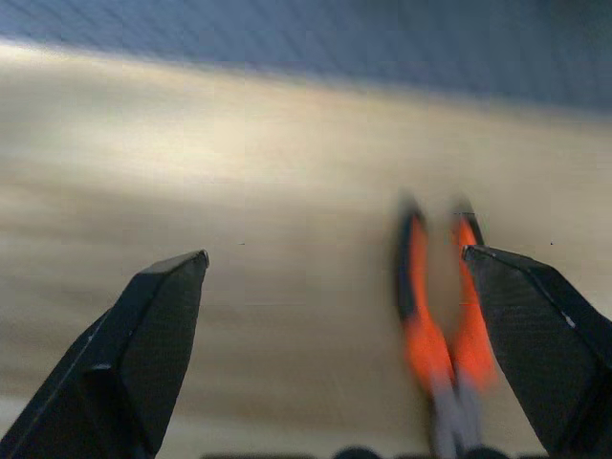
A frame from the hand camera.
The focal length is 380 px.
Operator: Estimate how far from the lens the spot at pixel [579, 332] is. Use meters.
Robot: Somewhere near 0.063m.
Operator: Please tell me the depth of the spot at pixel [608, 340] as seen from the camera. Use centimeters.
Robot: Close to 6.2cm.
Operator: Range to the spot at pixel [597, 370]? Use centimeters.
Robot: Roughly 6.0cm from the viewpoint.
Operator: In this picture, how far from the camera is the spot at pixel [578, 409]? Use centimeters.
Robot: 6.4cm.
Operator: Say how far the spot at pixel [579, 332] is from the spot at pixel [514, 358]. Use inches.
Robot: It comes to 0.8in.
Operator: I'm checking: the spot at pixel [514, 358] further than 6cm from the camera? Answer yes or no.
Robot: yes
